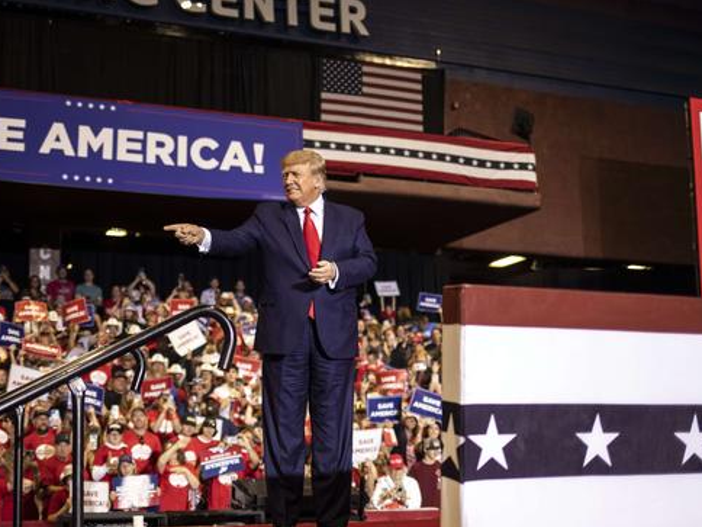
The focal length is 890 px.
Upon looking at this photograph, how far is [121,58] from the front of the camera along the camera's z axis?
1006 centimetres

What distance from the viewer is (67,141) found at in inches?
302

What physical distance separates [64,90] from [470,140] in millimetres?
4506

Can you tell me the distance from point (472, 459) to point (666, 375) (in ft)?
1.67

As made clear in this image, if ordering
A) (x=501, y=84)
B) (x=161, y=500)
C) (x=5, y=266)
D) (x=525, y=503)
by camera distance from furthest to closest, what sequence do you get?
(x=501, y=84)
(x=5, y=266)
(x=161, y=500)
(x=525, y=503)

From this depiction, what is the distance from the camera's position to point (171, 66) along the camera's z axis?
10.3 meters

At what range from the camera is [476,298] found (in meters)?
1.75

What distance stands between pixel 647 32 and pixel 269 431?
1184 cm

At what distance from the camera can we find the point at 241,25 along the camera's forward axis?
420 inches

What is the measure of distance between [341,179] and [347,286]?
6537mm

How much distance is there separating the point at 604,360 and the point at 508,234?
10.5 m

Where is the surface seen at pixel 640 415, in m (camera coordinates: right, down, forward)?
(0.61, 0.32, 1.87)

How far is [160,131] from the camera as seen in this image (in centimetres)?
797

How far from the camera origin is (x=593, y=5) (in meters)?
12.7

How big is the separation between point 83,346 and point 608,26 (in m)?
8.83

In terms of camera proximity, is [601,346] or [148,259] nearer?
[601,346]

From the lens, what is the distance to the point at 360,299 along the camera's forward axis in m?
11.8

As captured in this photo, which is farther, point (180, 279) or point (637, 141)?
point (637, 141)

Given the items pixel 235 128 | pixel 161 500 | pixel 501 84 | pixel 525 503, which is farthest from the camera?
pixel 501 84

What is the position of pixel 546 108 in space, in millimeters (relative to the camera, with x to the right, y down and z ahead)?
(2704, -2152, 12366)

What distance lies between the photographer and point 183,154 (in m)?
8.02

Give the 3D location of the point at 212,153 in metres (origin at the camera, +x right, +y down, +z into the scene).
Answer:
(-1.27, -1.01, 8.10)

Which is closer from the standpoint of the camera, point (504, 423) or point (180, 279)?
point (504, 423)
